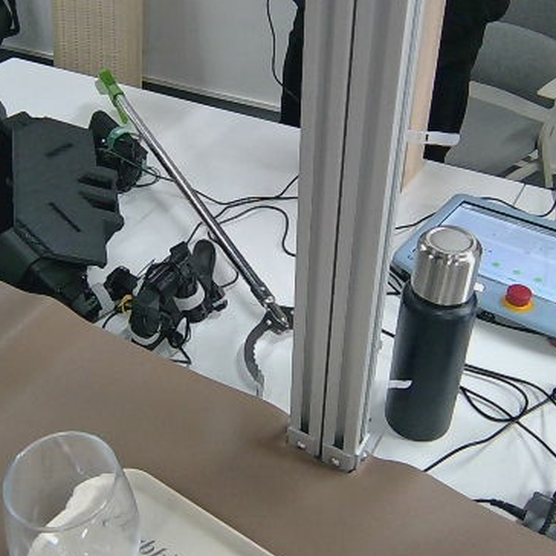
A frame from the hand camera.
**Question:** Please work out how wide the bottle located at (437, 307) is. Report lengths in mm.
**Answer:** ~65 millimetres.

